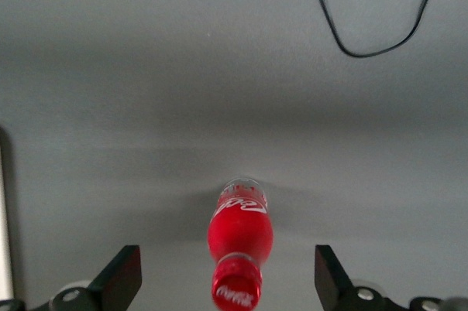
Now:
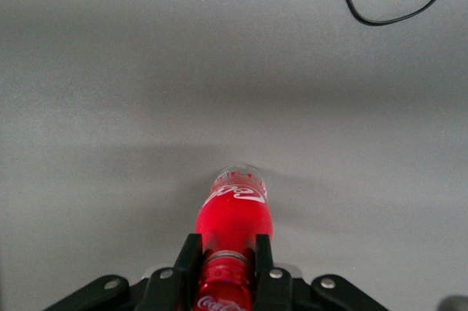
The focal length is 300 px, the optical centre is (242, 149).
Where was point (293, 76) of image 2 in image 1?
[287, 101]
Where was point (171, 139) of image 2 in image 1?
[180, 156]
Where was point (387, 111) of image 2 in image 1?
[370, 132]
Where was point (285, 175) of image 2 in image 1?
[281, 188]
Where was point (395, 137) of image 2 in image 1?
[378, 155]
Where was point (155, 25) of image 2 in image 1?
[166, 56]
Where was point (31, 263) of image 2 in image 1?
[53, 267]
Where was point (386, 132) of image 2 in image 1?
[370, 150]
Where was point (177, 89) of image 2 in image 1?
[186, 112]
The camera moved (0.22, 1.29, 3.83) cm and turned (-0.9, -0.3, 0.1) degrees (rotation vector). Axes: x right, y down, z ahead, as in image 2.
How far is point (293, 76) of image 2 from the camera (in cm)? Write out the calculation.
Match in image 1: (287, 101)
Lens distortion: small
Corrected for the turn = (287, 101) rotated by (0.9, 0.3, -0.1) degrees = (289, 96)
Shift in y = 96 - 76 = 20 px
Pixels from centre = 96 - 149 = -53 px
Depth = (focal length · move down - pixels from centre · move ahead) / shift = (300 · 1.29 - (-53) · 3.83) / 20 = (387 - (-202.99)) / 20 = 589.99 / 20 = 29.5 cm
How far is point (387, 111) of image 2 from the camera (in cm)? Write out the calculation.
Match in image 1: (370, 132)
Lens distortion: small
Corrected for the turn = (370, 132) rotated by (0.9, 0.3, -0.1) degrees = (372, 127)
Shift in y = 127 - 111 = 16 px
Pixels from centre = 127 - 149 = -22 px
Depth = (focal length · move down - pixels from centre · move ahead) / shift = (300 · 1.29 - (-22) · 3.83) / 16 = (387 - (-84.26)) / 16 = 471.26 / 16 = 29.5 cm
